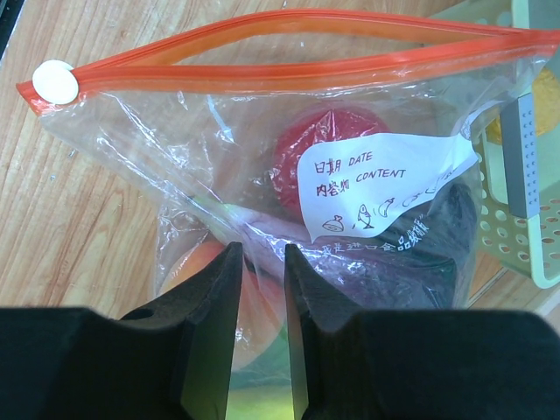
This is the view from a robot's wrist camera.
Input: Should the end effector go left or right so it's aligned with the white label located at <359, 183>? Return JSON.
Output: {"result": "right"}
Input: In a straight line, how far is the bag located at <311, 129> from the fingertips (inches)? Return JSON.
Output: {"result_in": 2.3}
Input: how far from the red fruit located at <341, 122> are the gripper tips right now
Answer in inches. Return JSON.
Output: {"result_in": 2.6}
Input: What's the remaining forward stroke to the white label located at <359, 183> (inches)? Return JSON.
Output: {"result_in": 1.0}
